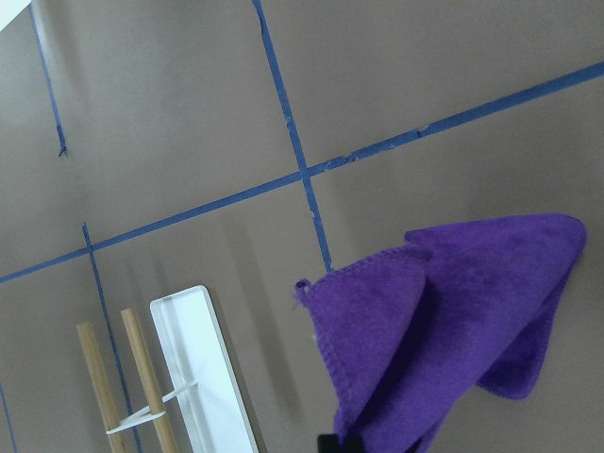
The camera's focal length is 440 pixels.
Query: Checking: how far is pixel (364, 280) from my camera right now in centimetres?
Result: About 24.9cm.
Query: What's the camera depth reading for pixel (330, 264) in centimetres?
Result: About 46.7cm.
Query: Quick one: depth of pixel (302, 134) in centimetres?
Result: About 46.7cm.
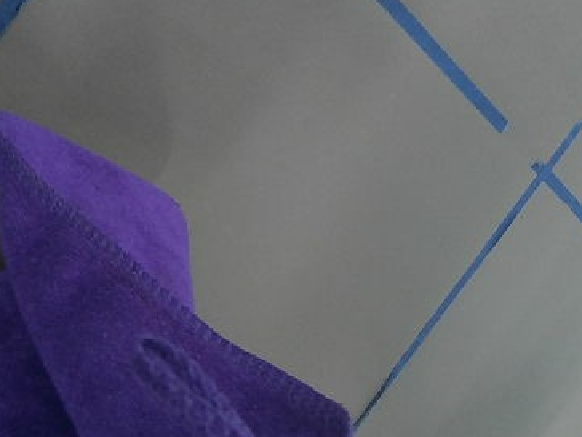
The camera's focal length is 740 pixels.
Query: Checking: how far is pixel (341, 146) from my camera right now in centimetres?
Result: About 46.8cm.
Query: What's the camera depth reading for pixel (317, 293) in centimetres?
Result: About 51.3cm.
Query: Quick one: depth of pixel (341, 50) in centimetres?
Result: About 43.6cm.
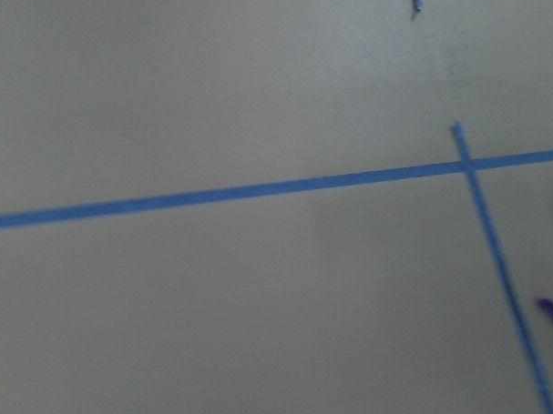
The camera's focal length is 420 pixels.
Query: Checking: how far is pixel (302, 339) from my camera right now in centimetres?
Result: About 30.8cm.
Query: What's the camera depth reading for pixel (133, 33) in centimetres?
Result: About 35.8cm.
Query: Quick one: depth of pixel (227, 328) in centimetres?
Result: About 30.5cm.
